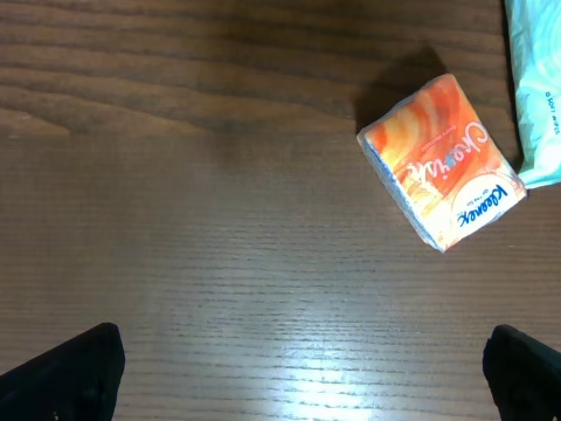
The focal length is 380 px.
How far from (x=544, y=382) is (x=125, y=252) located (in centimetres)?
20.5

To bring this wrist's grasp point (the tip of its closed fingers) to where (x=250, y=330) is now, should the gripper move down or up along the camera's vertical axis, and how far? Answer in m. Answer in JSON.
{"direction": "down", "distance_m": 0.036}

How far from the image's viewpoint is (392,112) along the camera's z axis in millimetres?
178

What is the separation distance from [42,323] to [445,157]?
24.1 cm

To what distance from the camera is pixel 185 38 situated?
202mm

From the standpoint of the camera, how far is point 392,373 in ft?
0.73

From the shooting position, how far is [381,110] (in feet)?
0.67

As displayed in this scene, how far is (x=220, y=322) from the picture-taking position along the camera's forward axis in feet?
0.73

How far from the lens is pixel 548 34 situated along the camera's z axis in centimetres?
16.8

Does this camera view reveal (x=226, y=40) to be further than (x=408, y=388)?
No

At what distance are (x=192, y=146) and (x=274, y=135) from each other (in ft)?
0.15

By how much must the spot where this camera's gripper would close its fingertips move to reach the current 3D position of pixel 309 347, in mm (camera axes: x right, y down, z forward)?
(12, 47, 128)

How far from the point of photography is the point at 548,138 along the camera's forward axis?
179 millimetres

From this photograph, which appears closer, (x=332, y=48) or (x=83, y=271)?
(x=332, y=48)

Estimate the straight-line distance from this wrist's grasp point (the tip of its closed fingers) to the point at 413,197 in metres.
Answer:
0.11

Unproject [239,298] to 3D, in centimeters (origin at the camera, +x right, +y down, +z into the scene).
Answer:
(-2.4, 5.1, 22.1)

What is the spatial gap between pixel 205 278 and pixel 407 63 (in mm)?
163

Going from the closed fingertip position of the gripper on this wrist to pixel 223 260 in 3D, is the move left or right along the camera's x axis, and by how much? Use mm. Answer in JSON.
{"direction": "left", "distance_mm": 37}

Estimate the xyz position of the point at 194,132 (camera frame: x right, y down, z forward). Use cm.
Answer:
(-4.6, -4.2, 20.9)

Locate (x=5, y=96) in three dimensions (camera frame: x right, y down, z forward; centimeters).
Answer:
(-14.7, -6.1, 21.1)

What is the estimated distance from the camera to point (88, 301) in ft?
0.74

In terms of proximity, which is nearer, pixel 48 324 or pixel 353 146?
pixel 353 146

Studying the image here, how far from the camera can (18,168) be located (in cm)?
21.6

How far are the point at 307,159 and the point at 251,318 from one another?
0.319 ft

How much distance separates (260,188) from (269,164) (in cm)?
1.5
